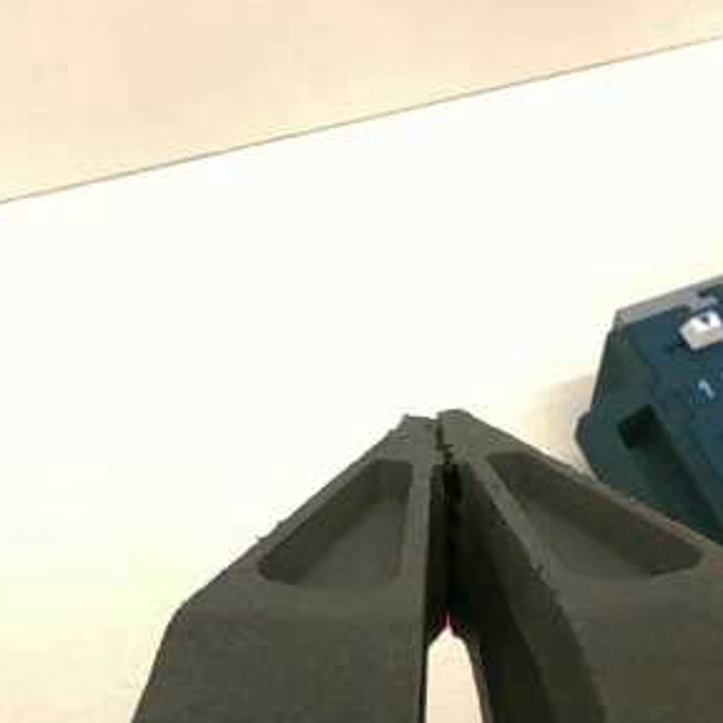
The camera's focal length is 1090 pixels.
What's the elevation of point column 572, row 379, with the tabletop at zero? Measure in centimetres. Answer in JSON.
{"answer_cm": 0.0}
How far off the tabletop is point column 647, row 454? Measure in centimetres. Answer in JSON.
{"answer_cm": 5.9}
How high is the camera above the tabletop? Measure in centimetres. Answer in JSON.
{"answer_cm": 56.1}
